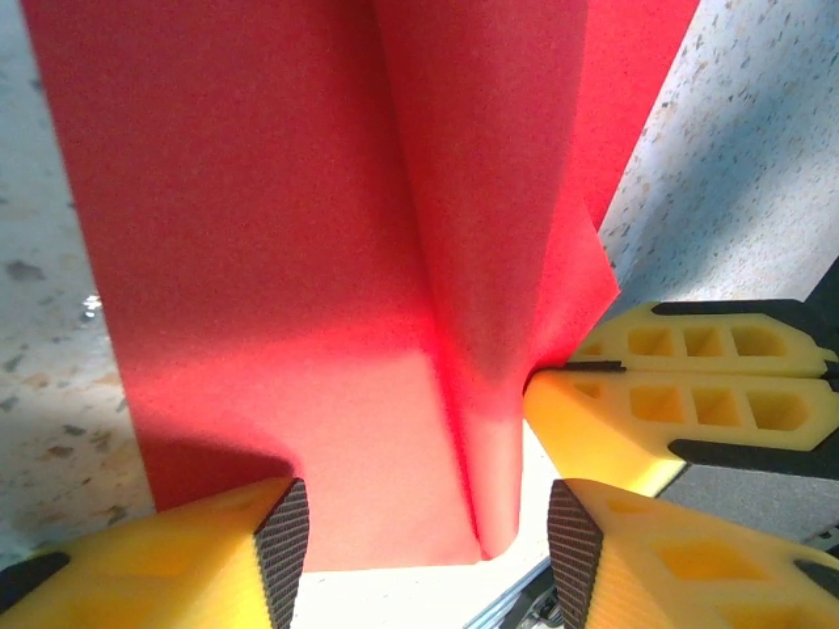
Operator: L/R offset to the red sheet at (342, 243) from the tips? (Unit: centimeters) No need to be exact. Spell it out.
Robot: left: one centimetre
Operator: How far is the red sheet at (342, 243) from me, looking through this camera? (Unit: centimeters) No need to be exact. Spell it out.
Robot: seven centimetres
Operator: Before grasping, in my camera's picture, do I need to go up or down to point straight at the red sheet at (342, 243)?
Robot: up
